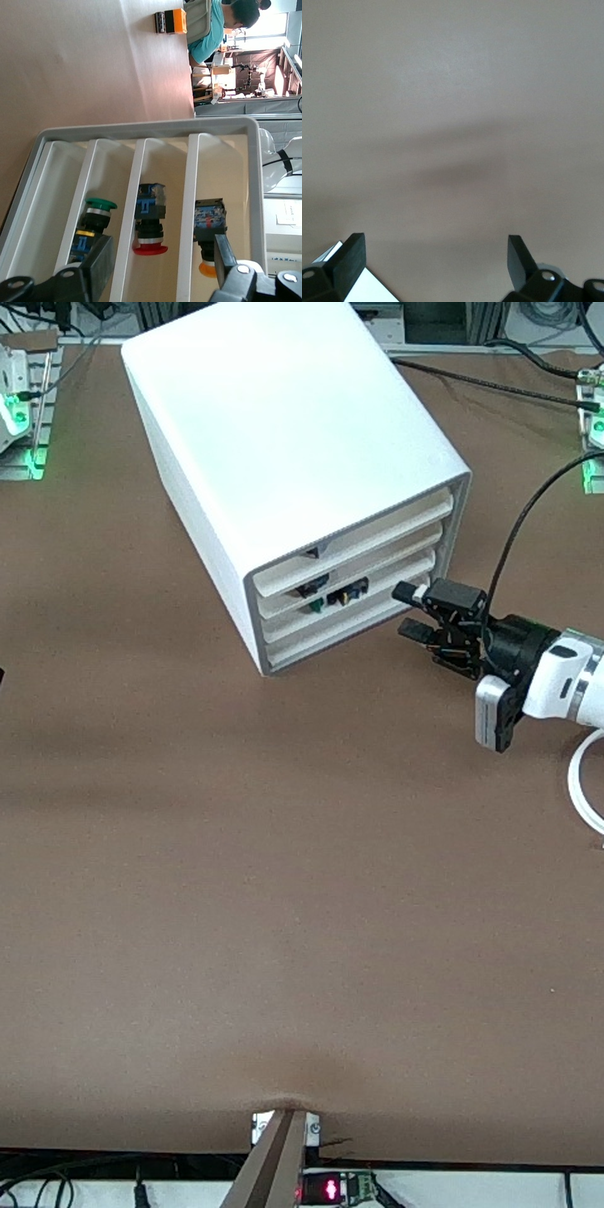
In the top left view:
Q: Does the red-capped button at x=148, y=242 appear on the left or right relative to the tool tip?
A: Left.
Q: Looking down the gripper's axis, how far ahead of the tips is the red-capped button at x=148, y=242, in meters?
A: Approximately 0.093 m.
